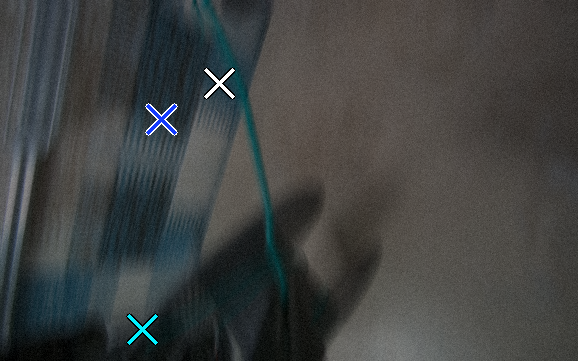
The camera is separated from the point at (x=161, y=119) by 54.2 cm.
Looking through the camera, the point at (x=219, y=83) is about 58.7 cm away.
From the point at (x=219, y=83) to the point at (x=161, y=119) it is 18.4 cm.
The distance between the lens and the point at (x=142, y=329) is 10.2 cm.
